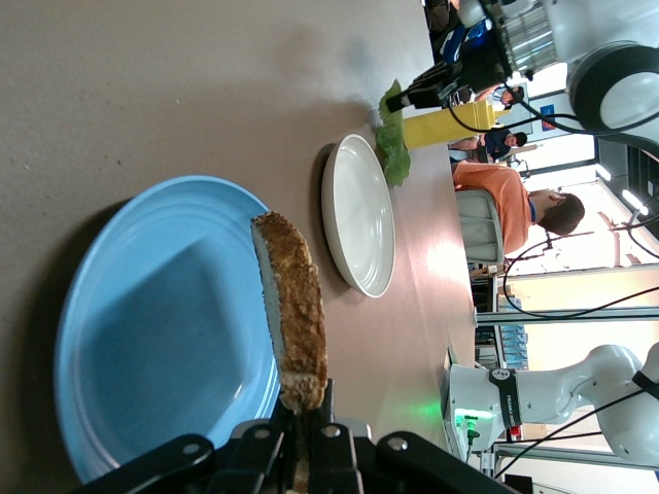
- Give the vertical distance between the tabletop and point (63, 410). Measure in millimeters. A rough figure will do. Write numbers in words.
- Eighteen millimetres
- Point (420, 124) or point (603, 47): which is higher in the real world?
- Point (603, 47)
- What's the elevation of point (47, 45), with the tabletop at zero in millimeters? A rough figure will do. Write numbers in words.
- Zero millimetres
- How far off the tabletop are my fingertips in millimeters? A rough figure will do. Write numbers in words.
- One hundred six millimetres
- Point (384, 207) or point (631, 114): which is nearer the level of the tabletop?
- Point (384, 207)
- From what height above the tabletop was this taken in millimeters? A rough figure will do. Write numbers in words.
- One hundred ninety-two millimetres
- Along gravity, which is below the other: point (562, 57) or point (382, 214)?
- Point (382, 214)
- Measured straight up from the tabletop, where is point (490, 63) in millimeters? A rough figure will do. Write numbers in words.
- One hundred eighty-seven millimetres
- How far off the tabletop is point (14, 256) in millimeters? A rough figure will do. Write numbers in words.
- Zero millimetres
